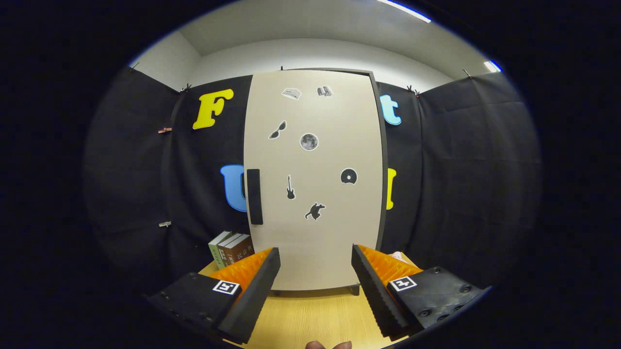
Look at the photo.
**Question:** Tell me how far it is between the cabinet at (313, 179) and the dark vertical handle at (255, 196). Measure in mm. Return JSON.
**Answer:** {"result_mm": 157}

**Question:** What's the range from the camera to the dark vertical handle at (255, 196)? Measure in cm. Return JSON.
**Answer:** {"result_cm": 38.9}

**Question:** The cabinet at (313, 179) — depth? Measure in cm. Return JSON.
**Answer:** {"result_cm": 39.0}

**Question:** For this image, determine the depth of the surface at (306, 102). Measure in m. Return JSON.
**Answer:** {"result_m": 0.377}

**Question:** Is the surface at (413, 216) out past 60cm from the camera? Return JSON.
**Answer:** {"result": true}

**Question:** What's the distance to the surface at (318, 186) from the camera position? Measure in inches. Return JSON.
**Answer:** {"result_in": 15.4}

